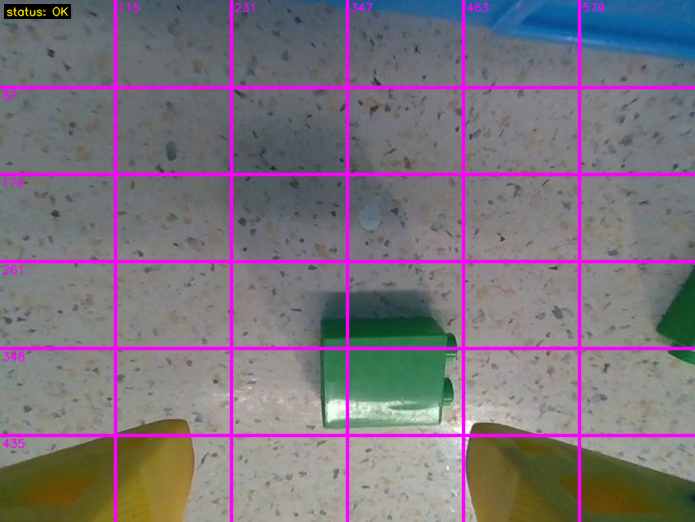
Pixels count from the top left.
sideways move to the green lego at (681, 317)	4.6 inches right
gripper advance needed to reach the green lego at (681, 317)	2.5 inches
